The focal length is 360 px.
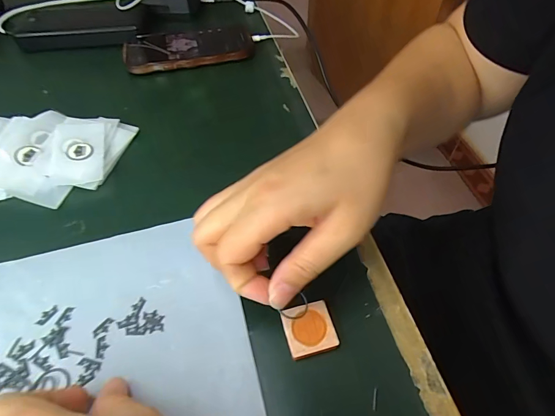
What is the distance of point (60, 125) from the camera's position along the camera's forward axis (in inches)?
12.84

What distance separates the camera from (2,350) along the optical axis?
0.730 feet

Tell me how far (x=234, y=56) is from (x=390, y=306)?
326 millimetres

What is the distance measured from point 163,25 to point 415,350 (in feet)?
1.662

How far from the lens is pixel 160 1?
18.69 inches

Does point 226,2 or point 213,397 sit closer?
point 213,397

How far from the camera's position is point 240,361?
0.712ft

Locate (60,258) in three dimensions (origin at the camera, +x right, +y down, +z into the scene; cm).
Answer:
(-15.6, 3.6, 26.1)

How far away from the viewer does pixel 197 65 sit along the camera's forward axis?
416 mm

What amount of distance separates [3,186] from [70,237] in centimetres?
7.1

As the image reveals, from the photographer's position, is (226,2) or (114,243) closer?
(114,243)

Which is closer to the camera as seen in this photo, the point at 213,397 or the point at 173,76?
the point at 213,397

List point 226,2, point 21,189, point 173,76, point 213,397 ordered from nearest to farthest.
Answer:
point 213,397 < point 21,189 < point 173,76 < point 226,2

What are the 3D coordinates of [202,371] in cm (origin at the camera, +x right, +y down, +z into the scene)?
(-4.4, 9.6, 21.3)

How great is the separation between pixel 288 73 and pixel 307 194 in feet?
0.891

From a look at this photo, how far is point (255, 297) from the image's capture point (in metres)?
0.207

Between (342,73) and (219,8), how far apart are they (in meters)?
0.719

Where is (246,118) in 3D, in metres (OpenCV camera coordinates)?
(-0.031, -0.091, 0.364)

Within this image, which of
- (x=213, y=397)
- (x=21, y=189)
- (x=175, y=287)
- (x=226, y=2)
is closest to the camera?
(x=213, y=397)

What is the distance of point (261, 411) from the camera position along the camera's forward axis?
0.203 m

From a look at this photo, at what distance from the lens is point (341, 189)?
0.187 meters

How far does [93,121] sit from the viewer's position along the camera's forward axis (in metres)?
0.338

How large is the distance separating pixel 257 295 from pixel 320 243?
0.156 ft
